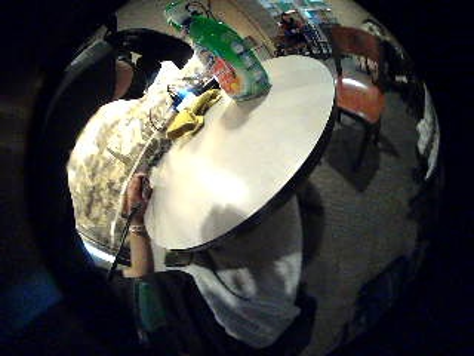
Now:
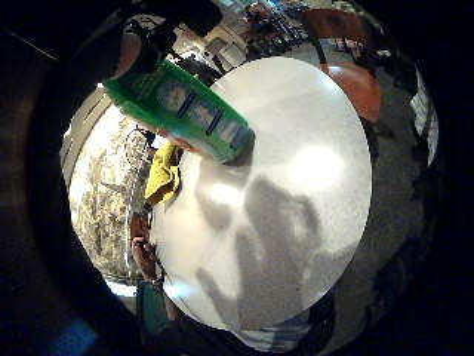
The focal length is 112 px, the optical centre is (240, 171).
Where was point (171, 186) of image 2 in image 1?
[192, 127]
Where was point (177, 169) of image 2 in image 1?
[201, 117]
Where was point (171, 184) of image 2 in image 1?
[192, 126]
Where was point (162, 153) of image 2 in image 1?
[191, 106]
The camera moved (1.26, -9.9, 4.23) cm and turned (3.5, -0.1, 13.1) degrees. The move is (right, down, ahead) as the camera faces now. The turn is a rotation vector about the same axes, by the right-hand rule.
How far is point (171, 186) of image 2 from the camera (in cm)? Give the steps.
Match in image 1: (192, 127)
Lens distortion: too large to triangulate
Estimated depth ≈ 23.8 cm
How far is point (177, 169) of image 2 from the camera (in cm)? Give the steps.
Match in image 1: (201, 117)
Lens distortion: too large to triangulate
Estimated depth ≈ 24.6 cm
